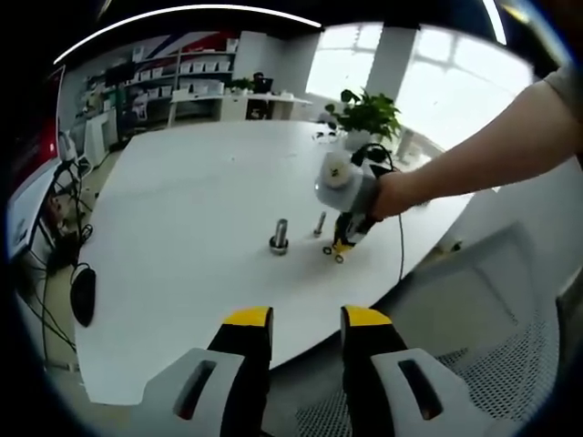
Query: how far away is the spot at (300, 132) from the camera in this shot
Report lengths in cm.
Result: ~104.2 centimetres
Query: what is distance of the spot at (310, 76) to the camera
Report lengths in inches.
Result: ~141.6 inches
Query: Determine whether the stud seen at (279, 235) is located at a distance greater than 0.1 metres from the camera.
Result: yes
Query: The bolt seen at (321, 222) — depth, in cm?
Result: ~39.8 centimetres
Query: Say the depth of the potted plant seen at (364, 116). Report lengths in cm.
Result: ~85.9 centimetres
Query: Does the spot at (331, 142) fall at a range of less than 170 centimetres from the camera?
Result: yes
